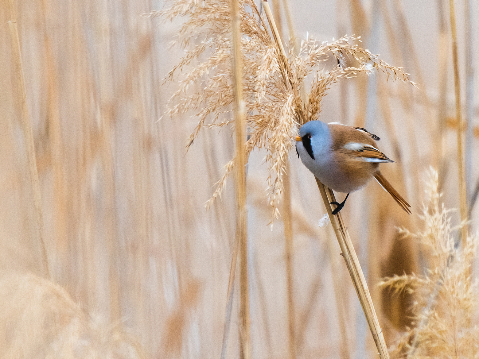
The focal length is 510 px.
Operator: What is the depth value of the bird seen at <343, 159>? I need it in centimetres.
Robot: 48.1 centimetres
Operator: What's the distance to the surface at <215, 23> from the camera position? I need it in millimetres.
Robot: 483 millimetres
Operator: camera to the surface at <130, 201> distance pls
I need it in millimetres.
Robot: 684 millimetres
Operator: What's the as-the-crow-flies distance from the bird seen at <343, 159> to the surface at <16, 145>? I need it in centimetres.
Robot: 43.1 centimetres
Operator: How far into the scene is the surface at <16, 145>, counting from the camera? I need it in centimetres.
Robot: 65.2 centimetres
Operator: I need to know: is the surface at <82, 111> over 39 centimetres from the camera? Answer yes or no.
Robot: Yes
